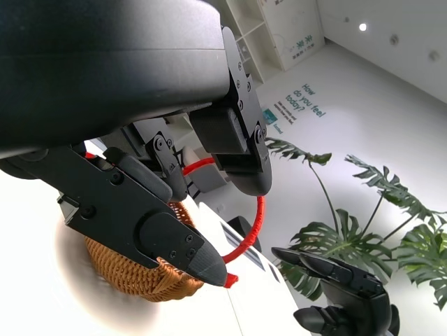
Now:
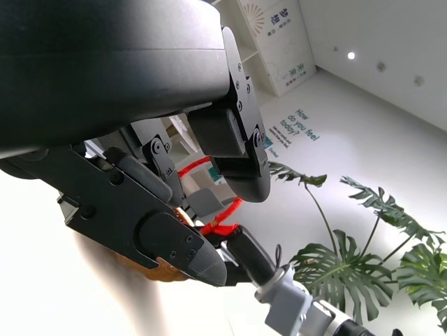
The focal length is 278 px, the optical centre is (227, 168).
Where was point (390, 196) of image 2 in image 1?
[395, 175]
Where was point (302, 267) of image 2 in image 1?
[304, 244]
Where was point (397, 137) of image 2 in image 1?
[405, 115]
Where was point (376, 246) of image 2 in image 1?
[377, 225]
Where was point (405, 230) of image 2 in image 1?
[408, 210]
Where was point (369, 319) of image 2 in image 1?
hidden
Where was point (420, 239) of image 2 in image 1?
[423, 219]
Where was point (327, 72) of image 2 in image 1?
[337, 45]
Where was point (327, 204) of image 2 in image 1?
[331, 182]
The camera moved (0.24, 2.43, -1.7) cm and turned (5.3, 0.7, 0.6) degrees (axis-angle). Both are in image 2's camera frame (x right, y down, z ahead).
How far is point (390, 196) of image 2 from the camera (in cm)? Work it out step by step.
Match in image 1: (395, 175)
Lens distortion: small
With the camera's turn undone = (395, 175) rotated by (-5.3, -0.7, -0.6) degrees = (392, 199)
Parallax in y = 199 - 196 = 3 px, too small to triangulate
Estimated depth ≈ 232.0 cm
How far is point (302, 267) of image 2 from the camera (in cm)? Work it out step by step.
Match in image 1: (304, 244)
Lens distortion: small
With the camera's turn undone = (304, 244) rotated by (-5.3, -0.7, -0.6) degrees = (304, 271)
Parallax in y = 271 - 267 = 4 px, too small to triangulate
Estimated depth ≈ 158.2 cm
